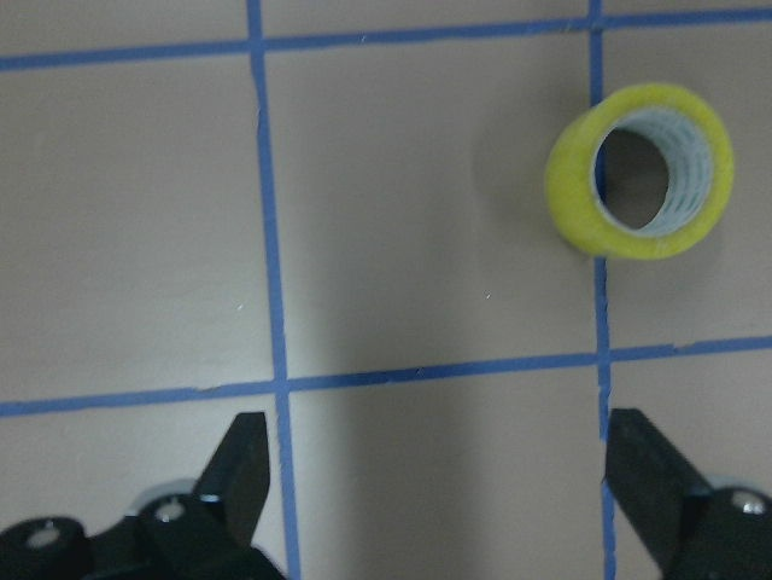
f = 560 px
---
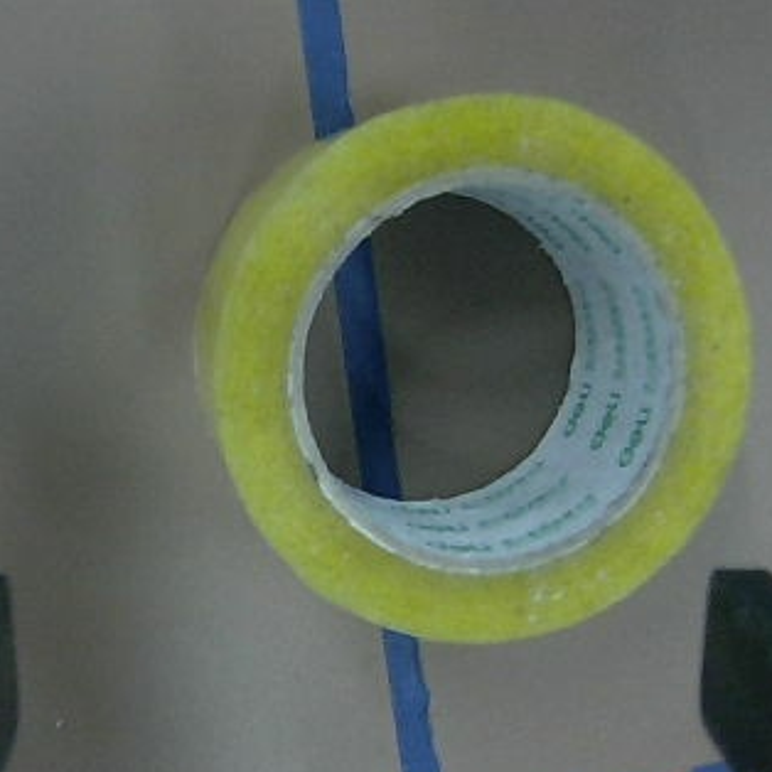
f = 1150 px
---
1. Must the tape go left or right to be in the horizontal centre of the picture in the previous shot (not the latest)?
left
